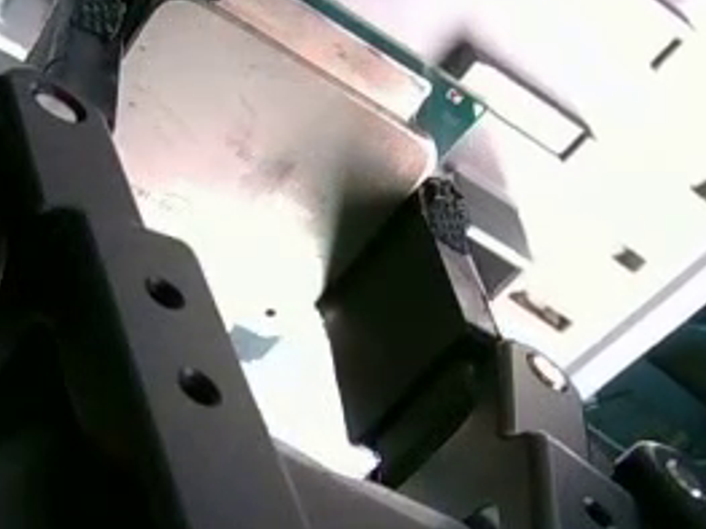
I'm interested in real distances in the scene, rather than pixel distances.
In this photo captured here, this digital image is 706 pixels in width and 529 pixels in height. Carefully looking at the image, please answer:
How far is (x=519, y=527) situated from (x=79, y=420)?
0.045m

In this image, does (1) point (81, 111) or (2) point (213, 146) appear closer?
(1) point (81, 111)

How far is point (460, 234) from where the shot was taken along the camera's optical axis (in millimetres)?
161

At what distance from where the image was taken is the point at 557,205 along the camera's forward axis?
1.464ft

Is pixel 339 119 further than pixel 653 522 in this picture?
Yes

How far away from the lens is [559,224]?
17.82 inches

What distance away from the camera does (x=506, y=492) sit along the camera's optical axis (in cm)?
11.2

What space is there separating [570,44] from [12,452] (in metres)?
0.349

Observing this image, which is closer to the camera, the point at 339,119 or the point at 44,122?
the point at 44,122

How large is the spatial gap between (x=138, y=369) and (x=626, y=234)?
401 millimetres

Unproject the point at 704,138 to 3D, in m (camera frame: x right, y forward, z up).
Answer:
(0.131, 0.440, 0.046)

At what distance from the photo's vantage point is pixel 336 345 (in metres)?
0.161

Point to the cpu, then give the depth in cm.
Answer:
(259, 76), 14.9 cm

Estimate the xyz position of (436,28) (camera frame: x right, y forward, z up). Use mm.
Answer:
(27, 392, 81)

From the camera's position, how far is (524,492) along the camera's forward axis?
4.26 inches

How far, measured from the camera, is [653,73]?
16.18 inches

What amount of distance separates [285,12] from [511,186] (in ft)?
0.950

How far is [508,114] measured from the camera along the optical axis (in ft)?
1.329
